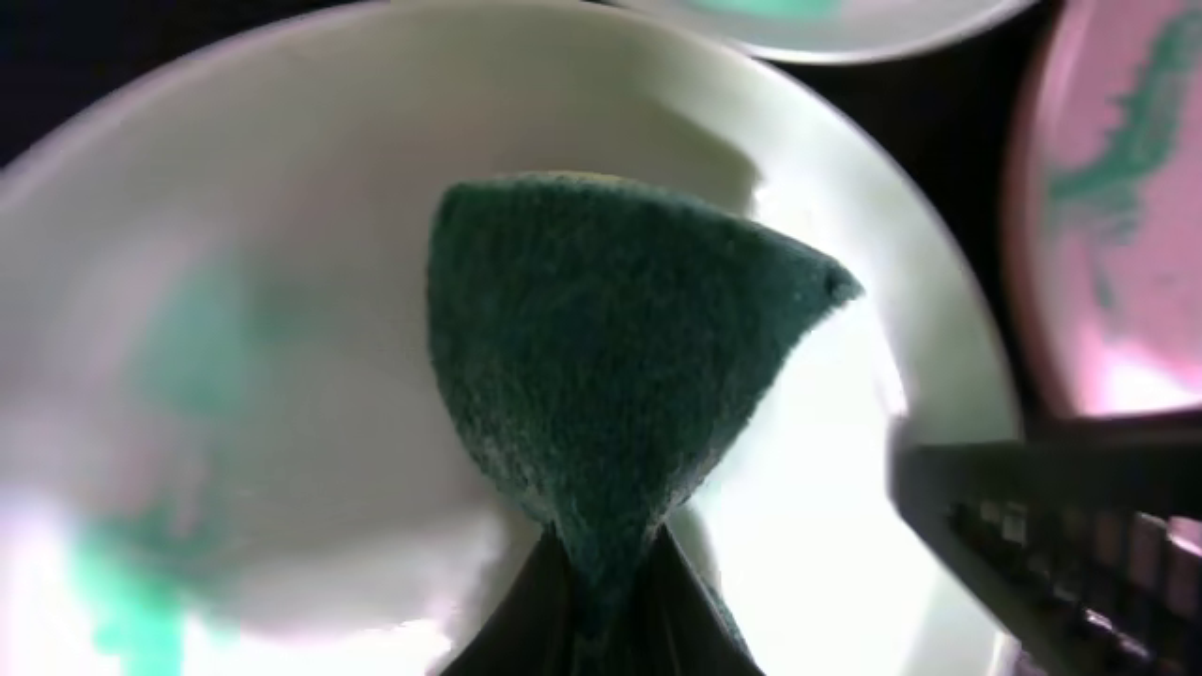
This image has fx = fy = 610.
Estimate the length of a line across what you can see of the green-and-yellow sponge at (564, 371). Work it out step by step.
Actual span ≈ 4.9 cm
Edge pixels: (429, 278), (709, 471)
Apparent span = sqrt((709 - 429)^2 + (471 - 278)^2) = 340 px
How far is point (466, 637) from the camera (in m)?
0.108
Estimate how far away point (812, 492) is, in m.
0.127
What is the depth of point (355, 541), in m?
0.102
